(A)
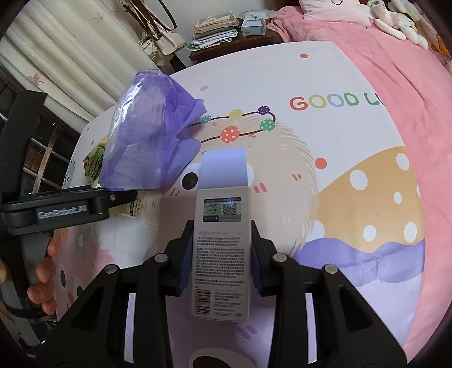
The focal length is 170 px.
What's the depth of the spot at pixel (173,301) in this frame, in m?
0.127 m
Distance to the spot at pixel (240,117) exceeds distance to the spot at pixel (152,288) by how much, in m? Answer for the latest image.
0.126 m
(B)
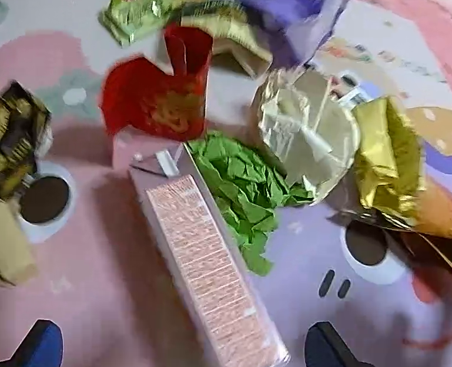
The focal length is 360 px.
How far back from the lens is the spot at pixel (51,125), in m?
0.280 m
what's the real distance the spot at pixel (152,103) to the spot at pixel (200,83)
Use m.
0.040 m
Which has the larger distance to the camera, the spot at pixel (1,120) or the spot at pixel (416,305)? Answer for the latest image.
the spot at pixel (416,305)
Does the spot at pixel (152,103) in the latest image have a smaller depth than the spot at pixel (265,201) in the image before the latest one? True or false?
false
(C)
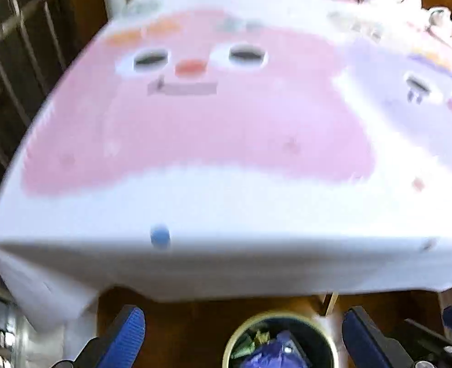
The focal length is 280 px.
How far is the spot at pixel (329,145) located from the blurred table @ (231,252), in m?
0.127 m
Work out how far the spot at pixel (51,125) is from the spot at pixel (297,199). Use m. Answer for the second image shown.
0.208 m
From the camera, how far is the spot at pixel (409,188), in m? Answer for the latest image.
0.210 m
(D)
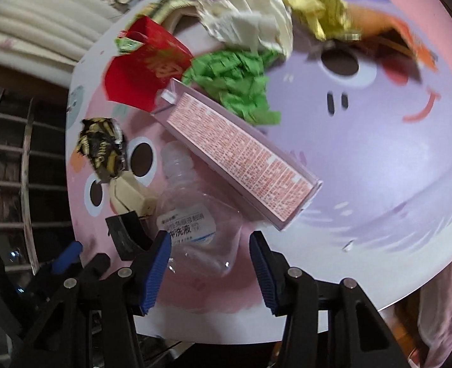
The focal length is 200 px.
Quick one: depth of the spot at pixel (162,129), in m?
0.198 m
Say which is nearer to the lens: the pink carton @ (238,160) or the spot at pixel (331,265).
the pink carton @ (238,160)
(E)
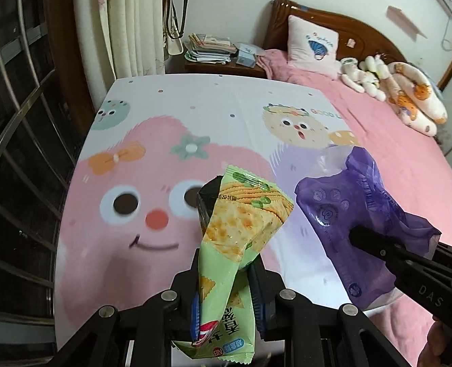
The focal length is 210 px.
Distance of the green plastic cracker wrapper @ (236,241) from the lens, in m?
0.097 m
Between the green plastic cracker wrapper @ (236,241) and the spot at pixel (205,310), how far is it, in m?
0.036 m
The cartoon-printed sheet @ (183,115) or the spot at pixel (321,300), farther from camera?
the cartoon-printed sheet @ (183,115)
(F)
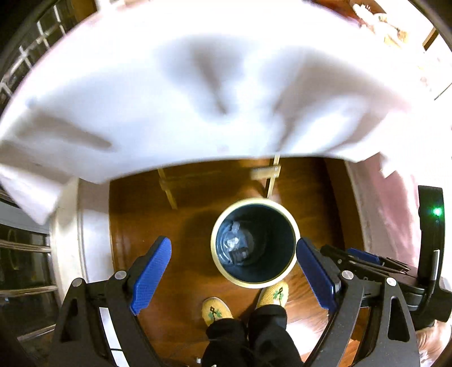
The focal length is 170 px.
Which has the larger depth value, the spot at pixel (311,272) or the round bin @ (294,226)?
the round bin @ (294,226)
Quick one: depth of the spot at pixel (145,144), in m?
0.120 m
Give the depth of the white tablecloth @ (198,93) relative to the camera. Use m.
0.086 m
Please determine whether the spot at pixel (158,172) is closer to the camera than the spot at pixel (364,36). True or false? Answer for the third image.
true
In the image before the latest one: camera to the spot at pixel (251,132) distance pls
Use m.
0.435 m
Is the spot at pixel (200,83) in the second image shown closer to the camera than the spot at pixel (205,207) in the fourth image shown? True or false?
false
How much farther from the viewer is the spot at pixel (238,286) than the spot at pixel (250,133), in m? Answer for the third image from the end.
0.054 m
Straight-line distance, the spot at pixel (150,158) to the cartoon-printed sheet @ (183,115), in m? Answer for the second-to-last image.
0.143 m
